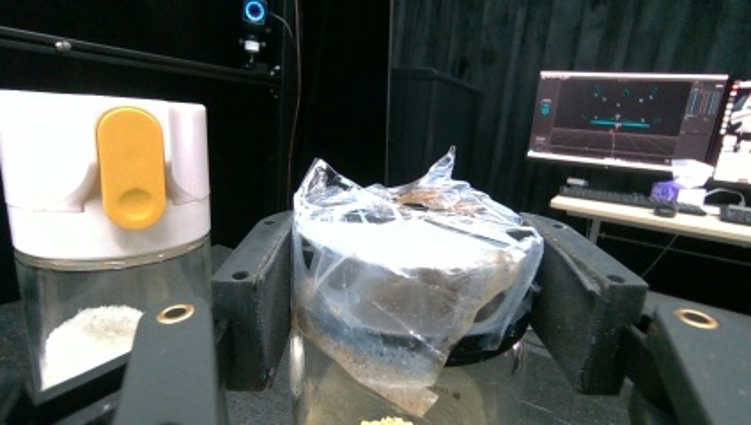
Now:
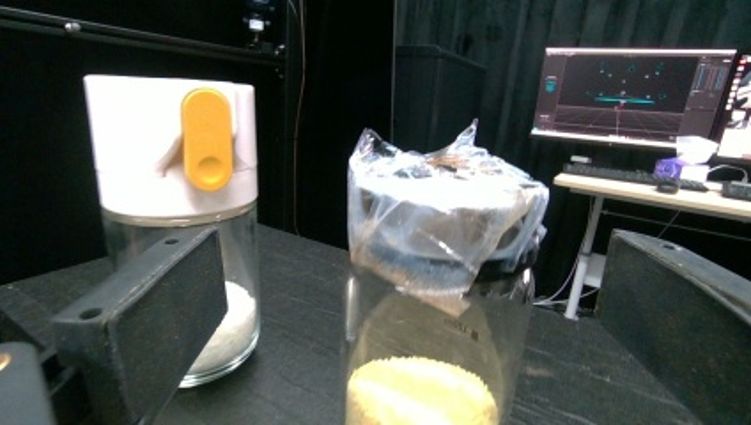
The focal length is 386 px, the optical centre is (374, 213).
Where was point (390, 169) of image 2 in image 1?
[340, 210]
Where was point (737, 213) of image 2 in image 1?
[737, 238]
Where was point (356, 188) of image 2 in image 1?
[298, 235]
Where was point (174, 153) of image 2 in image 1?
[91, 184]
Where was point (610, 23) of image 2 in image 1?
[603, 49]
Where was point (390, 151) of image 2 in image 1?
[345, 186]
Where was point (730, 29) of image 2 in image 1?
[721, 55]
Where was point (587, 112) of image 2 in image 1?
[582, 135]
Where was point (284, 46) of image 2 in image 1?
[279, 68]
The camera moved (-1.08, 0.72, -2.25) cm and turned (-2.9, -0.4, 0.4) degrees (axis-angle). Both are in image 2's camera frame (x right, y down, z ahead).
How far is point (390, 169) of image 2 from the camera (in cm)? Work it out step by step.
Same point in image 1: (340, 210)
Lens distortion: small
Corrected for the turn = (340, 210) rotated by (2.9, 0.4, -0.4) degrees = (343, 191)
Parallax in x = 343 - 390 = -47 px
Pixels from centre = 343 - 374 = -31 px
Depth = (focal length × move right - pixels from centre × move ahead) / parallax = (386 × (-1.08) - (-31) × (-2.25)) / (-47) = (-416.88 - 69.75) / (-47) = -486.63 / (-47) = 10.4 cm
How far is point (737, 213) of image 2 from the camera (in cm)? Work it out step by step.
Same point in image 1: (737, 238)
Lens distortion: small
Corrected for the turn = (737, 238) rotated by (2.9, 0.4, -0.4) degrees = (742, 216)
Parallax in x = 742 - 737 = 5 px, too small to triangulate
Depth by eye ≈ 105.5 cm
